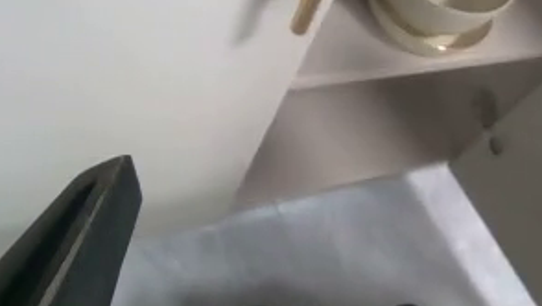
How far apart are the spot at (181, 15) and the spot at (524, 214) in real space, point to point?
Approximately 57.5 cm.
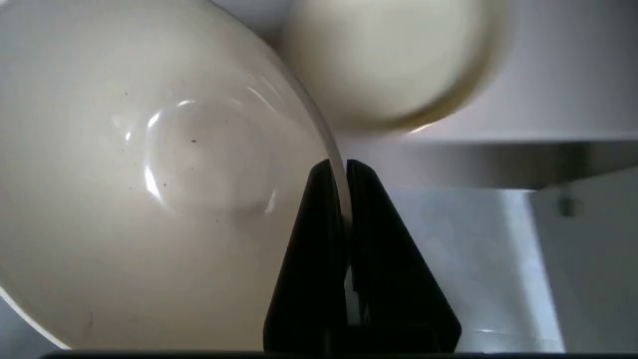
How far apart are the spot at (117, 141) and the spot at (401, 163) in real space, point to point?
Approximately 37.1 cm.
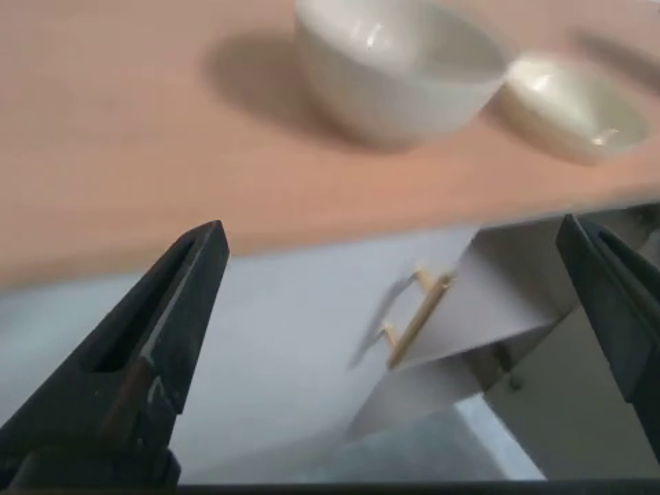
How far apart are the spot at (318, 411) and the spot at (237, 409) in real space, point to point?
Approximately 14.2 cm.
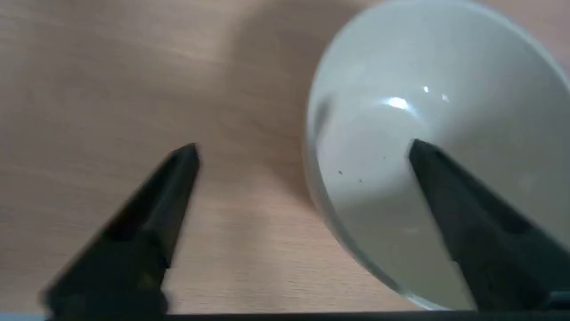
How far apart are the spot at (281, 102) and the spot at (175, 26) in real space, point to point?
Approximately 7.4 cm.
